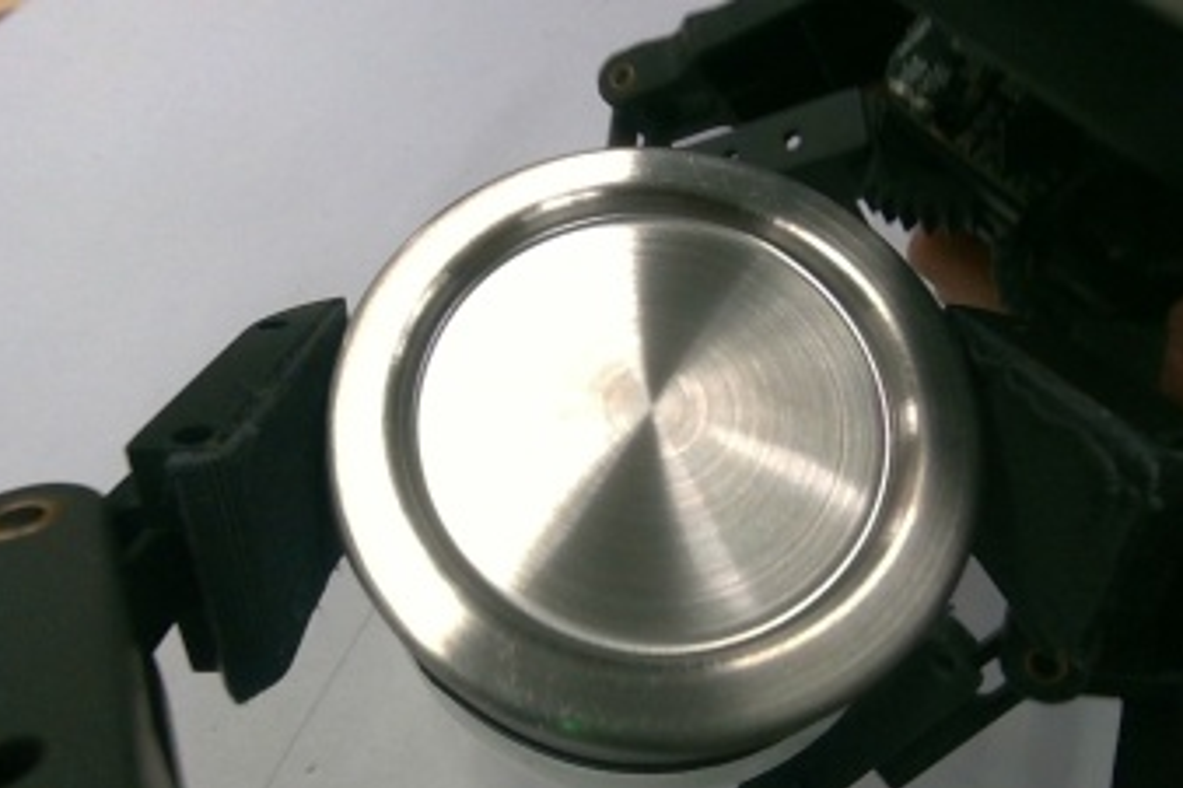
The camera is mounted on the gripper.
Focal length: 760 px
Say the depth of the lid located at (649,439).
It's roughly 8.4 centimeters from the lens.
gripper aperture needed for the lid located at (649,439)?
My estimate is 7.0 centimeters.
